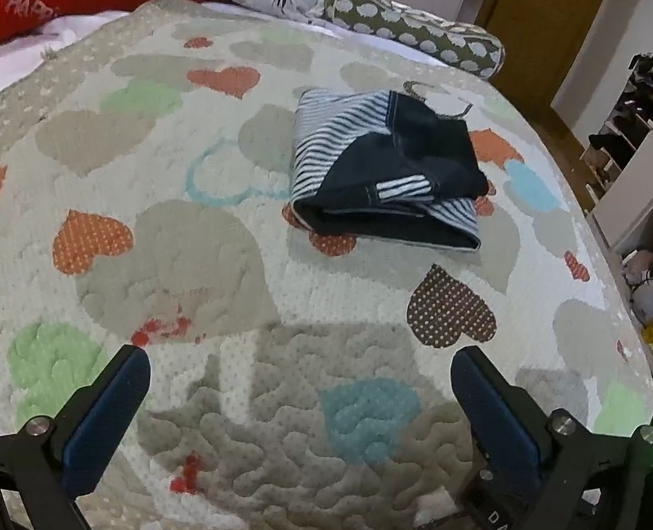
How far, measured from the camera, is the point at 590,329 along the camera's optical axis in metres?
0.280

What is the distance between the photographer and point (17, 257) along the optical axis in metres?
0.173

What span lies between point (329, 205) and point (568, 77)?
3.294 metres

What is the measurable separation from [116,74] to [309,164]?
30.7 cm

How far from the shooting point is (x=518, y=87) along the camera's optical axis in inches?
94.70

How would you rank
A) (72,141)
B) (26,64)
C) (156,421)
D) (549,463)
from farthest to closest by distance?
(26,64) > (72,141) > (156,421) > (549,463)

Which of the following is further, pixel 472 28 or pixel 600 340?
pixel 472 28

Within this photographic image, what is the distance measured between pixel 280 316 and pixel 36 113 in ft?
1.136

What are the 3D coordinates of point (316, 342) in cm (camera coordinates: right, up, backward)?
(-0.6, -4.6, -20.7)

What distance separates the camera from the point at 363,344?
0.701 ft

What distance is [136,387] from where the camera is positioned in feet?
0.313

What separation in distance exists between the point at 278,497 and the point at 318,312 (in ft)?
0.372

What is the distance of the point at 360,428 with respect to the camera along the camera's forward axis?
0.596ft

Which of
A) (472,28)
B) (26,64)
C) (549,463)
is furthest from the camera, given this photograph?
(472,28)

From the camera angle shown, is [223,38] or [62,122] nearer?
[62,122]

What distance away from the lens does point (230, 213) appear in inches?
9.81

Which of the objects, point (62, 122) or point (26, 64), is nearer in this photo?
point (62, 122)

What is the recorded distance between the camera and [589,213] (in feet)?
4.798

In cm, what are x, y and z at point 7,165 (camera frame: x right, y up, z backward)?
(-28.2, 8.5, -21.4)

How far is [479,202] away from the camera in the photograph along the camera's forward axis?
0.342 metres

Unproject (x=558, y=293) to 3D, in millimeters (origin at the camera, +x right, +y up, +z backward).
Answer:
(227, -31, -295)

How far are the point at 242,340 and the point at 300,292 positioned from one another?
0.050 metres

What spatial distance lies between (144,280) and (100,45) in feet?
1.401
